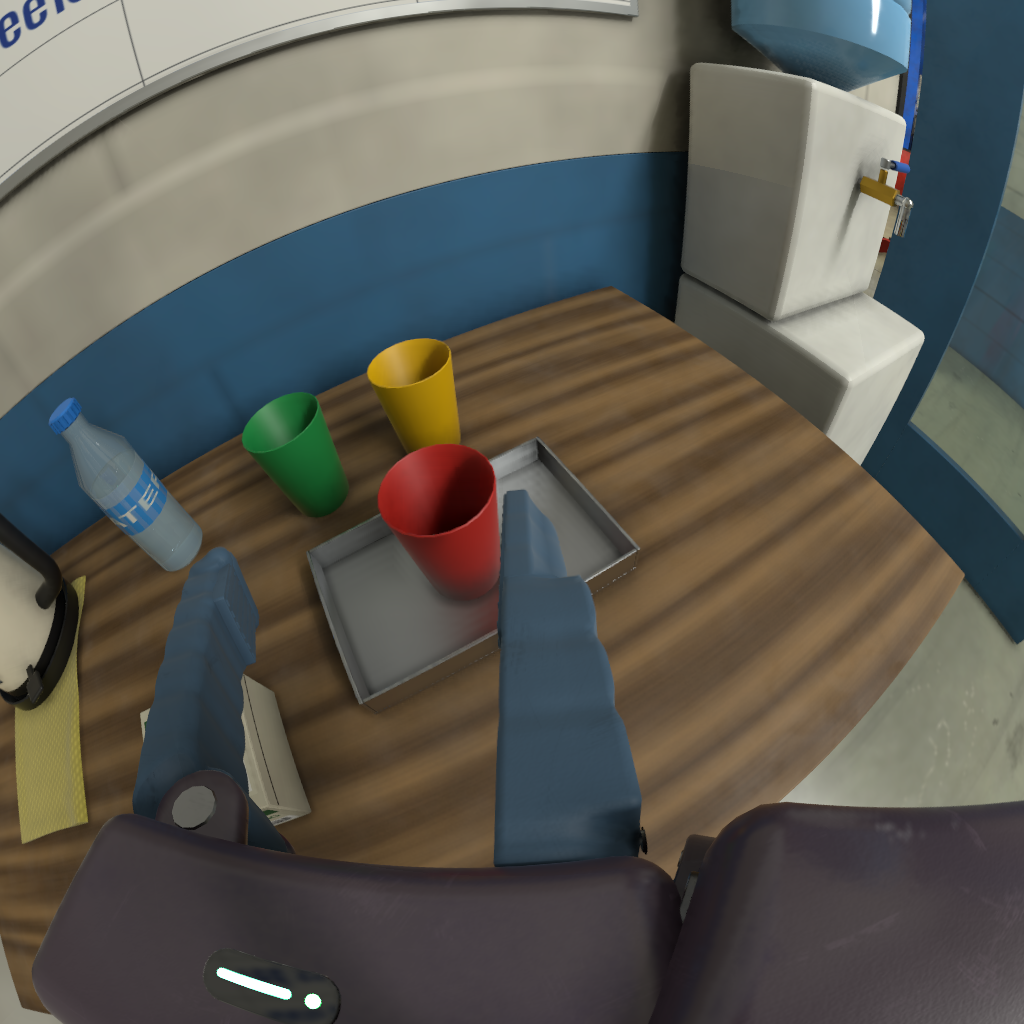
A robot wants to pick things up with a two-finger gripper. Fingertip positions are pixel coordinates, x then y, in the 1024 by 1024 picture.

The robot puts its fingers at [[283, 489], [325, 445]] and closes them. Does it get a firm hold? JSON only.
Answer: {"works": false, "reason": "finger_hits_object"}

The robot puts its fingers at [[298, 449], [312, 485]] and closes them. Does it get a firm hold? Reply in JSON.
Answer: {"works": true}

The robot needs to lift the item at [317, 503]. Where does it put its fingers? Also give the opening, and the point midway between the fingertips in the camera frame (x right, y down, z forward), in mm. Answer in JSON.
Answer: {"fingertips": [[266, 487], [341, 429]], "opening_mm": 81, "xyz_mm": [-173, -45, 359]}

